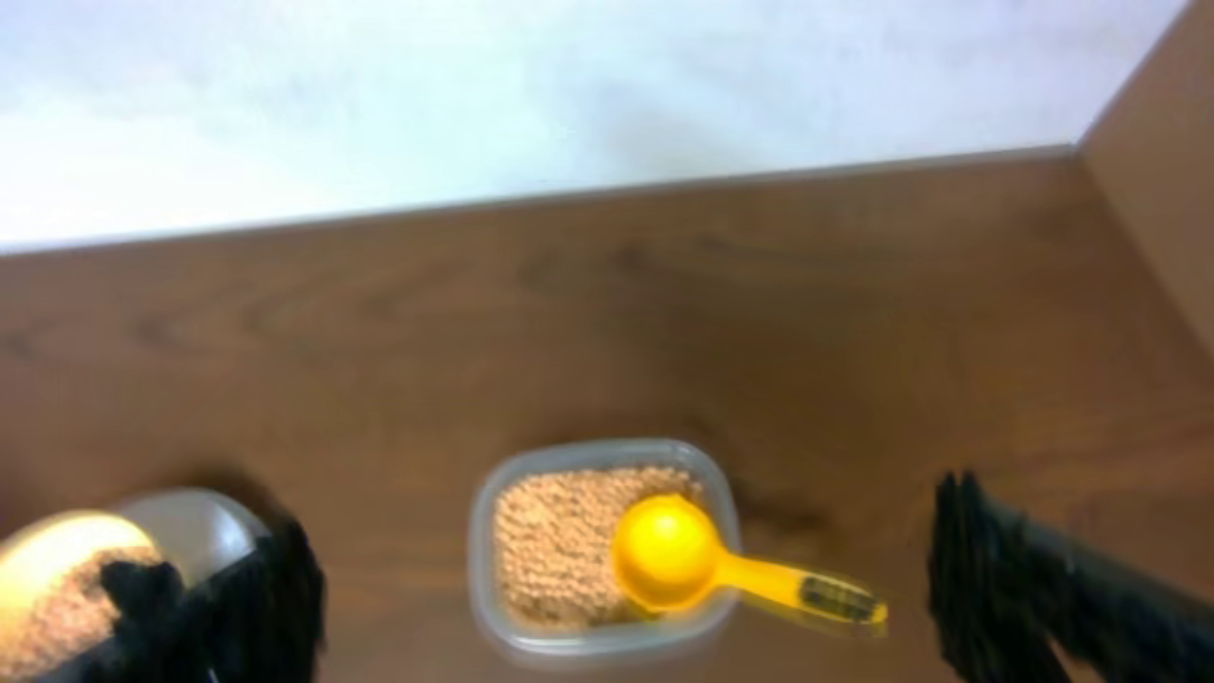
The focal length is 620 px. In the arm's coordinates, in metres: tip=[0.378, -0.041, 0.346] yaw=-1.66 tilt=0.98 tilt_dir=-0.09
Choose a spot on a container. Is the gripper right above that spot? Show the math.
Container: at (613, 644)
Spot straight below the gripper: (603, 676)
Offset right in the picture ≈ 0.006 m
Offset up in the picture ≈ 0.013 m
Picture right, in the arm's axes = (cos(yaw), sin(yaw)) = (cos(-1.66), sin(-1.66)) = (-0.089, -0.996)
Picture up, in the arm's axes = (-sin(yaw), cos(yaw)) = (0.996, -0.089)
Move = offset right × picture right + offset up × picture up = 0.006 × (-0.089, -0.996) + 0.013 × (0.996, -0.089) = (0.012, -0.007) m
Target = tip + move = (0.378, -0.041) + (0.012, -0.007) = (0.390, -0.048) m
Length of the move = √(0.012² + (-0.007)²) = 0.014 m
Lined up (within 0.02 m)? 0.014 < 0.02, so yes
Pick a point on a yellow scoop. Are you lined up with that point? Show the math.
Yellow scoop: at (672, 560)
Spot straight below the gripper: (603, 676)
Offset right in the picture ≈ 0.043 m
Offset up in the picture ≈ 0.060 m
Picture right, in the arm's axes = (cos(yaw), sin(yaw)) = (cos(-1.66), sin(-1.66)) = (-0.089, -0.996)
Picture up, in the arm's axes = (-sin(yaw), cos(yaw)) = (0.996, -0.089)
Move = offset right × picture right + offset up × picture up = 0.043 × (-0.089, -0.996) + 0.060 × (0.996, -0.089) = (0.056, -0.048) m
Target = tip + move = (0.378, -0.041) + (0.056, -0.048) = (0.434, -0.089) m
Length of the move = √(0.056² + (-0.048)²) = 0.074 m
Lined up (within 0.02 m)? 0.074 ≥ 0.02, so no
